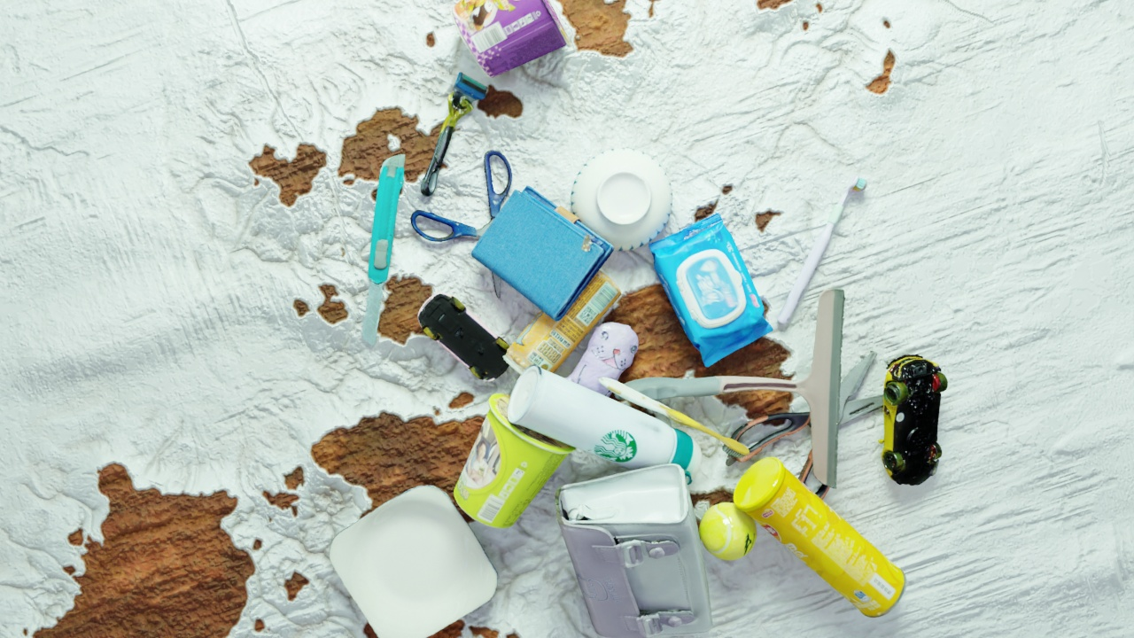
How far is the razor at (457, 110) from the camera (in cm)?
92.3
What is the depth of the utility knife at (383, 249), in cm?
93.8
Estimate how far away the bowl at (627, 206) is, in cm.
90.6
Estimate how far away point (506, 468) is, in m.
0.86
